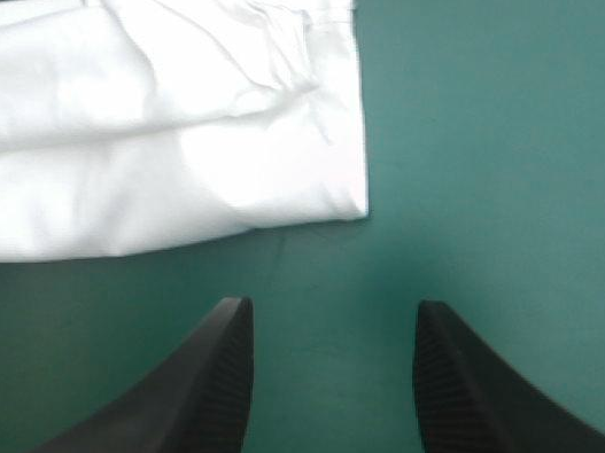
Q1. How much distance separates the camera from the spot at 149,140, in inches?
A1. ~10.4 in

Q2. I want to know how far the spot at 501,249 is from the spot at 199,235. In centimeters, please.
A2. ~14.4 cm

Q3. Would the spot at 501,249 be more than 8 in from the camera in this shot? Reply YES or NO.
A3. YES

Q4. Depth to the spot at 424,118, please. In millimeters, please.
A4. ~271 mm

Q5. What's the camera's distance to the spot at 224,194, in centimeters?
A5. ~27.8 cm

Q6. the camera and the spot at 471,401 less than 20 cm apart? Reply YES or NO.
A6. YES

